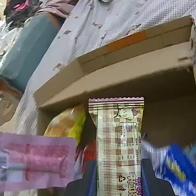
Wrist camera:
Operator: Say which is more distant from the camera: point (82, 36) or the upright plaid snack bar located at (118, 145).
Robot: point (82, 36)
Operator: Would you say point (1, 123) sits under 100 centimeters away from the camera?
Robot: no
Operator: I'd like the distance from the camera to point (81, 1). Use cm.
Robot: 100.3 centimeters
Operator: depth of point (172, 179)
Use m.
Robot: 0.175 meters
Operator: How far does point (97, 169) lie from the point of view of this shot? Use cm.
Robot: 10.8 centimeters
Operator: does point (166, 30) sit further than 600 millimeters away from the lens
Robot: no
